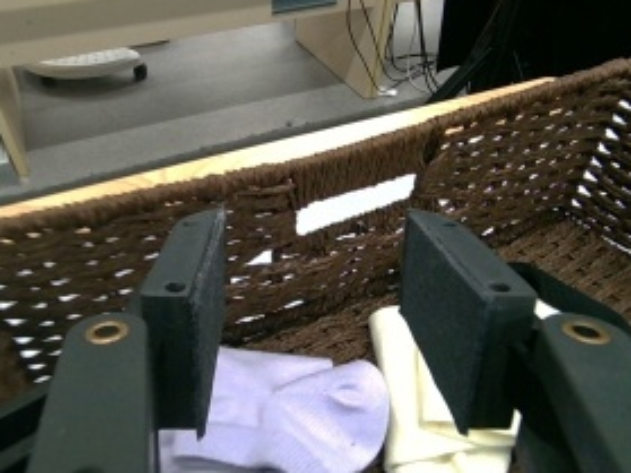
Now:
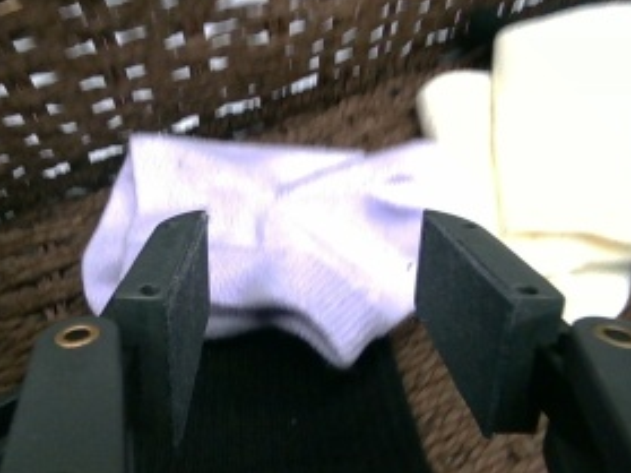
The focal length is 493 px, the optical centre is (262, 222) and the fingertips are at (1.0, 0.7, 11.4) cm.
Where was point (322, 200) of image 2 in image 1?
[300, 397]
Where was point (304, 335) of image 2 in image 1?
out of view
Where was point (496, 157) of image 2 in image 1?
[418, 367]
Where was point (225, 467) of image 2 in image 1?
out of view
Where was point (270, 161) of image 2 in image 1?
[268, 366]
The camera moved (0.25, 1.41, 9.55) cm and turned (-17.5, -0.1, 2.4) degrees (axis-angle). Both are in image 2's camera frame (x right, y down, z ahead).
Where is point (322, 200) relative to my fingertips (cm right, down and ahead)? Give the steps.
In image 1: (300, 397)
Lens distortion: small
With the camera's turn undone = (300, 397) rotated by (17.5, 0.1, -2.4) degrees = (303, 238)
Parallax in y = 238 - 200 = 38 px
Pixels from centre = 238 - 222 = 16 px
Depth = (focal length · move down - pixels from centre · move ahead) / parallax = (493 · 1.41 - 16 · 9.55) / 38 = (695.13 - 152.8) / 38 = 542.33 / 38 = 14.3 cm
Right of the camera = (x - centre x) · depth / focal length = (322 - 262) · 14.3 / 493 = 1.7 cm
Down from the camera = (y - centre y) · depth / focal length = (200 - 222) · 14.3 / 493 = -0.6 cm
Offset = (right, down, depth) - fingertips = (1.7, -0.6, 14.3) - (1.0, 0.7, 11.4) = (0.7, -1.3, 2.9) cm
Between the fingers? no
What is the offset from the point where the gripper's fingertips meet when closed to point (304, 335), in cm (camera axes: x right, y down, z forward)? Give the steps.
In image 1: out of view, so can't triangulate
Depth by eye ≈ 11.9 cm
Right of the camera = (x - centre x) · depth / focal length = (304 - 262) · 11.9 / 493 = 1.0 cm
Down from the camera = (y - centre y) · depth / focal length = (335 - 222) · 11.9 / 493 = 2.7 cm
Offset = (right, down, depth) - fingertips = (1.0, 2.7, 11.9) - (1.0, 0.7, 11.4) = (0.0, 2.0, 0.5) cm
Between the fingers? no
